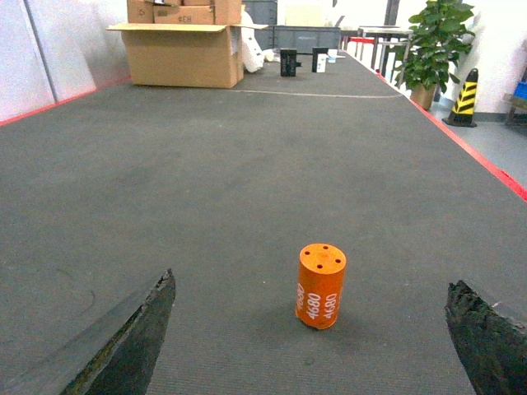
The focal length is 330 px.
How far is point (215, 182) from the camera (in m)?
0.637
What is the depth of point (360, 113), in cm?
110.8
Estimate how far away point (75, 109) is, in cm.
108.2
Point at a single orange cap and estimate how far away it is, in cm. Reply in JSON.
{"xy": [320, 285], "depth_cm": 30.8}
